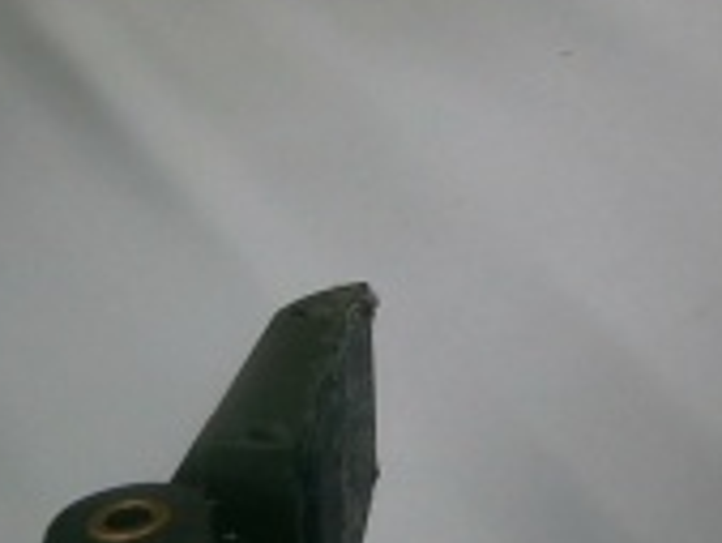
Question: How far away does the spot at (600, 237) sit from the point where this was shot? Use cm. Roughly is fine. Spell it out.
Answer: eighteen centimetres

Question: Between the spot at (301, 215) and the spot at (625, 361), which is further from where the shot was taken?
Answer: the spot at (301, 215)

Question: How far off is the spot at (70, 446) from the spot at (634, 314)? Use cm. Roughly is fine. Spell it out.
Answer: eleven centimetres

